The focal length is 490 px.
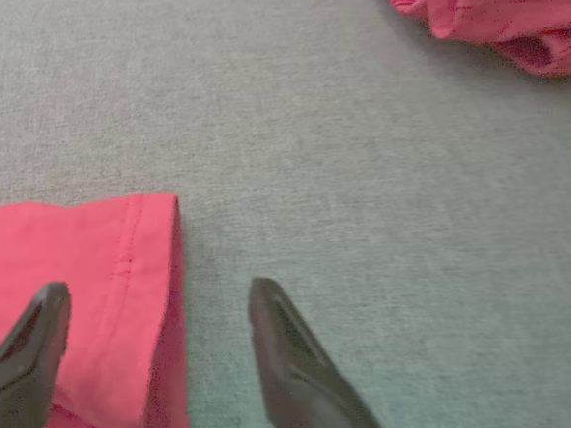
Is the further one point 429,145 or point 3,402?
point 429,145

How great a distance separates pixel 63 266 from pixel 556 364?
6.12 inches

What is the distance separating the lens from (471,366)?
0.537ft

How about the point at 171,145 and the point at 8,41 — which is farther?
the point at 8,41

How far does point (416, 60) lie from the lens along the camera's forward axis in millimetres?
247

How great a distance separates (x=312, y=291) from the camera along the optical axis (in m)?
0.172

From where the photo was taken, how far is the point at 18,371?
0.233 feet

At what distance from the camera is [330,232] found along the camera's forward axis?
0.186m

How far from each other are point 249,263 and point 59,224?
6.9cm

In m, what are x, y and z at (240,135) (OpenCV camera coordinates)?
(-0.019, -0.033, 0.210)

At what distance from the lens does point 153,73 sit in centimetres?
23.2

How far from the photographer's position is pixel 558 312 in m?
0.178

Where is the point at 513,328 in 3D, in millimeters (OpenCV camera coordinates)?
(70, 37, 172)

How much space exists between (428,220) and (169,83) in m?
0.127

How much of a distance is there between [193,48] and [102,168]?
87 millimetres

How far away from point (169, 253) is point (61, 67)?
14.3cm

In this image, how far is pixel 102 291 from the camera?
13.7 centimetres

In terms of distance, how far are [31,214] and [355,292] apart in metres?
0.117

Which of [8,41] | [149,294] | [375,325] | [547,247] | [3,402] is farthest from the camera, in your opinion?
[8,41]

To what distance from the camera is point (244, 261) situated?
0.175 meters

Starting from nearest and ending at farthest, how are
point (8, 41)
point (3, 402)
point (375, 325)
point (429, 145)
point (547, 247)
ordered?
1. point (3, 402)
2. point (375, 325)
3. point (547, 247)
4. point (429, 145)
5. point (8, 41)

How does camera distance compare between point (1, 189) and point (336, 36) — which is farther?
point (336, 36)

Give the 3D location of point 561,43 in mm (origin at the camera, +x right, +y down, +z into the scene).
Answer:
(103, -65, 223)
